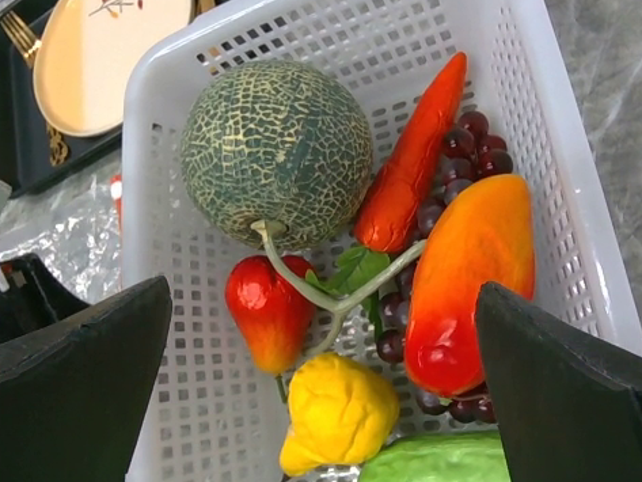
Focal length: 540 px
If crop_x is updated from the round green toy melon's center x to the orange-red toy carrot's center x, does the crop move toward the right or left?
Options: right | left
right
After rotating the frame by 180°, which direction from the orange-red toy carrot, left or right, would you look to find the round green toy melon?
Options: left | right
right
